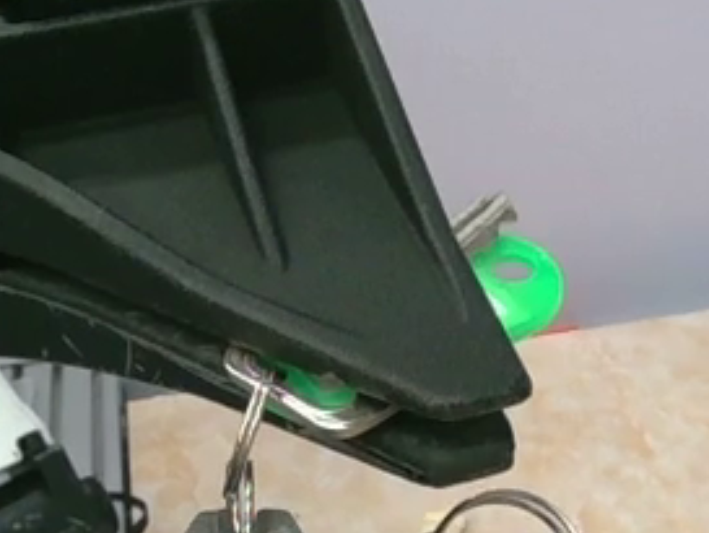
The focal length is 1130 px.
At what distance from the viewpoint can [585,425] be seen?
2.431 ft

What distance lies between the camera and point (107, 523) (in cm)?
51.1

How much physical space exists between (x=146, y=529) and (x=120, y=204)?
54.2 centimetres

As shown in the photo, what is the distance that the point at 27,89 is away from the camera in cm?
16.9

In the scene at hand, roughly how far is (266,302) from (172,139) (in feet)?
0.126

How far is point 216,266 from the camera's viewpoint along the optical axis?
0.497 feet

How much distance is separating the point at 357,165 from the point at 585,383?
638 mm

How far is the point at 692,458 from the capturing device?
0.708 meters

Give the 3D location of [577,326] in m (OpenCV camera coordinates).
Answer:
(0.176, 0.049, 0.906)

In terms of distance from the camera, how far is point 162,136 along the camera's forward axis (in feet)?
0.562

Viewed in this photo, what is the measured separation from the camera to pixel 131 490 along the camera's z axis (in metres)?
0.706

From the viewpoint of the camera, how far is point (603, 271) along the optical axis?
88.6 centimetres

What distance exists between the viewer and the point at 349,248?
0.154 meters

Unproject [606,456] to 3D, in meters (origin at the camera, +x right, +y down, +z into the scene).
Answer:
(0.158, 0.121, 0.713)

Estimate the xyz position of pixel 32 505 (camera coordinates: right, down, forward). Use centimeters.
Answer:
(-14.6, 10.8, 49.2)
